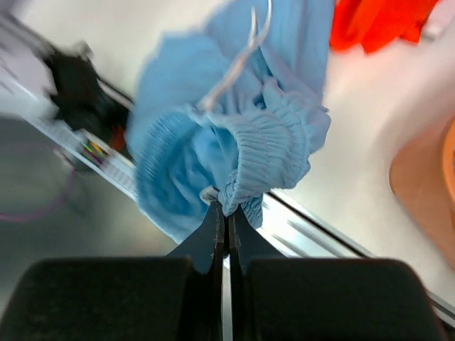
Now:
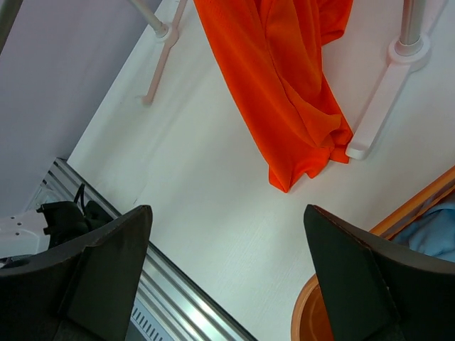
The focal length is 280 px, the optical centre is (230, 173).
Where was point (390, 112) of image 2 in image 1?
out of view
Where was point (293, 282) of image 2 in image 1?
[360, 163]
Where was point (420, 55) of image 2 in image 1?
out of view
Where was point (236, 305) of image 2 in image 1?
[298, 190]
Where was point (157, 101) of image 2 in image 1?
out of view
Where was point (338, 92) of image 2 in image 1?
out of view
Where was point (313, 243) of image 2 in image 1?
on the gripper
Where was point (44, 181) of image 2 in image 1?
out of view
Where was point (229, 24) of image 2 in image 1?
out of view
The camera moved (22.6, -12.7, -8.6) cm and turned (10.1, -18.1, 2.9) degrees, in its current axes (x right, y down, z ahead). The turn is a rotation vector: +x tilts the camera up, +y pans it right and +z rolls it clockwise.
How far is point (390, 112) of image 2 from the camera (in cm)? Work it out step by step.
Same point in image 1: out of view, so can't triangulate
Estimated depth ≈ 42.0 cm
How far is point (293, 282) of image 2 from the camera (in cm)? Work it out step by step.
Same point in image 1: (360, 163)
Lens distortion: small
Without the rotation = (360, 163) rotated by (-10.1, 18.1, -2.9) degrees = (494, 206)
Disparity in x = 494 - 293 = 201 px
Pixels from centre = 494 - 230 = 264 px
Depth = (focal length × move right - pixels from centre × move ahead) / disparity = (280 × 22.6 - 264 × (-8.6)) / 201 = (6328 - (-2270.4)) / 201 = 8598.4 / 201 = 42.8 cm
